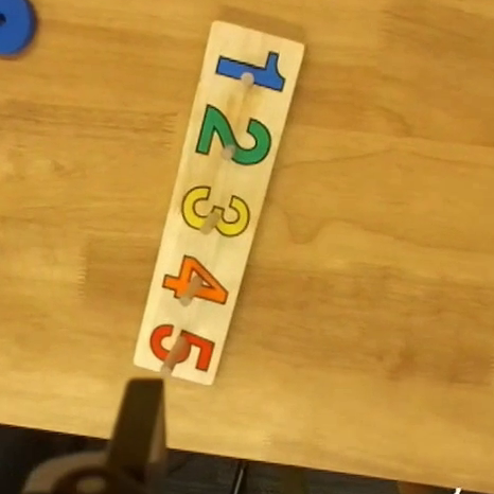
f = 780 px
Prompt: How long is the board @ (253, 60) at its longest point?
Response: About 0.220 meters, I think.

Prompt: Determine whether the board @ (253, 60) is narrower than 0.083 meters.
Response: yep

